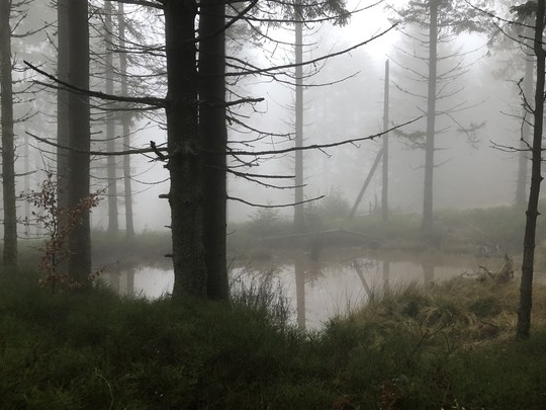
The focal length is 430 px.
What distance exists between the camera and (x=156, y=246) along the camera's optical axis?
52.9 feet

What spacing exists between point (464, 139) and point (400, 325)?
36.4 meters

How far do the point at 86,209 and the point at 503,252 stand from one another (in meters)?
13.5

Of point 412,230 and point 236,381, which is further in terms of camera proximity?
point 412,230

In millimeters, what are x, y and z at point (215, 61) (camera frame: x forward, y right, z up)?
(5556, -746, 1882)

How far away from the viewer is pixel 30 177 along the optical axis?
3980cm

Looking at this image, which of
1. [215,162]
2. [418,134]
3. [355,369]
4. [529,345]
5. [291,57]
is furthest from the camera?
[291,57]

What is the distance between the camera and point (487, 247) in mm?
15126

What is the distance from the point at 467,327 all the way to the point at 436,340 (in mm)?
771

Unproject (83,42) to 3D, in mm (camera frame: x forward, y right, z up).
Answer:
(7374, -3259, 2804)

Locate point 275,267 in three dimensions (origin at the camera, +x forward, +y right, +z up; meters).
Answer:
(14.12, 0.09, -2.06)

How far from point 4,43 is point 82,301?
6.08m

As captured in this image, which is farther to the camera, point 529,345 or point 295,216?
point 295,216

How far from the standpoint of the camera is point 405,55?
37.5 metres

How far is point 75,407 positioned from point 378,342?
149 inches

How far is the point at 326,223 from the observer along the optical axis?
20064mm

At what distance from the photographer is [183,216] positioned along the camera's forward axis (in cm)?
473

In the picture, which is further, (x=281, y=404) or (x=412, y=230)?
(x=412, y=230)

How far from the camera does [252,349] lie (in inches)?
152

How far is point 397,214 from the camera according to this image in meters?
23.6

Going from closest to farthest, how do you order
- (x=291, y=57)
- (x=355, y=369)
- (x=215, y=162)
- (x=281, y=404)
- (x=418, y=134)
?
(x=281, y=404), (x=355, y=369), (x=215, y=162), (x=418, y=134), (x=291, y=57)

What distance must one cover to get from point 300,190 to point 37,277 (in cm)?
1526

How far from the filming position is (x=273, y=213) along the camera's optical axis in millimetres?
19422
